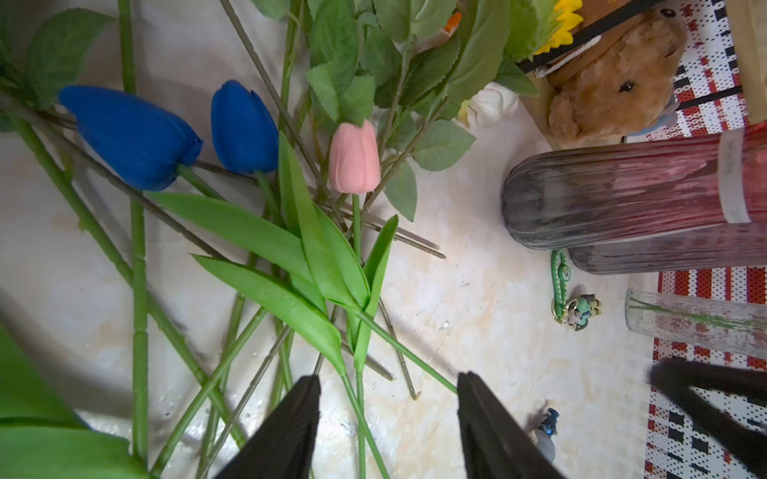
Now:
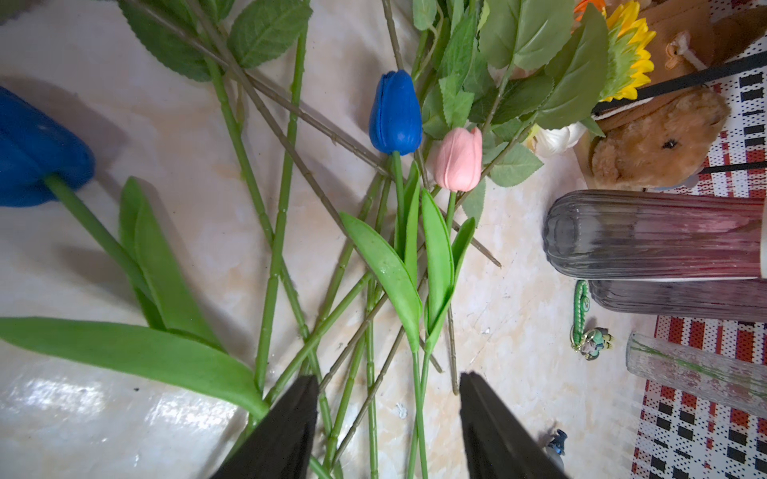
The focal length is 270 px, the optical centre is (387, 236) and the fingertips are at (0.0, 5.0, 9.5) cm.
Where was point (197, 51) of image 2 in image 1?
out of view
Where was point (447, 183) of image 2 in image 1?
[341, 188]
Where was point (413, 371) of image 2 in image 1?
[346, 389]
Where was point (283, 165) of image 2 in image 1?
[130, 205]
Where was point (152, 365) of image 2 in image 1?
out of view
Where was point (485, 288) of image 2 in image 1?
[435, 281]
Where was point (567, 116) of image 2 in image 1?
[476, 83]
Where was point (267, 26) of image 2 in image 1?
[53, 54]
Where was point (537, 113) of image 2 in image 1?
[447, 85]
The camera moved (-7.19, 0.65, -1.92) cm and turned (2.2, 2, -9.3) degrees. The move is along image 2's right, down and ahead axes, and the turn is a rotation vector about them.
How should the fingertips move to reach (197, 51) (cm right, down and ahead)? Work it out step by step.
Same point in image 1: out of view, so can't triangulate
Depth ≈ 13.1 cm
Right of the camera ≈ -9.3 cm
Down from the camera ≈ -8.4 cm
Offset = (right, down, depth) - fingertips = (-9.3, -8.4, 13.1) - (0.0, 5.0, 9.5) = (-9.3, -13.4, 3.6) cm
If I closed now, would that point be between the fingertips? no
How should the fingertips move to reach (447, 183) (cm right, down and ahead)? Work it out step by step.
Same point in image 1: (341, 188)
Lens distortion: small
Without the rotation = (341, 188) rotated by (-2.2, -2, 9.3) degrees = (339, 191)
Shift in x = 339 - 447 = -108 px
Pixels from centre = 339 - 387 = -48 px
Depth = (focal length * move right - pixels from centre * move ahead) / shift = (270 * (-7.19) - (-48) * (-1.92)) / (-108) = (-1941.3 - 92.16) / (-108) = -2033.46 / (-108) = 18.8 cm
Right of the camera ≈ 4.2 cm
Down from the camera ≈ -3.4 cm
Offset = (right, down, depth) - fingertips = (4.2, -3.4, 18.8) - (0.0, 5.0, 9.5) = (4.2, -8.4, 9.3) cm
If I closed now, would that point be between the fingertips? no
